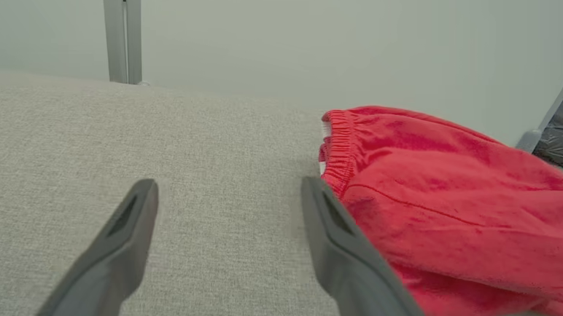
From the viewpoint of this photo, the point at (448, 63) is 33.3 in away.
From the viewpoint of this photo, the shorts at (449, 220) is 9.4 in away.
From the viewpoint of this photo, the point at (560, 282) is 9.0 in away.
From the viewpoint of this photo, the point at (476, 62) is 33.5 in away.
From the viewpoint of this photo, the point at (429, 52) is 32.6 in away.
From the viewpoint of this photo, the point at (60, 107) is 14.0 in away.
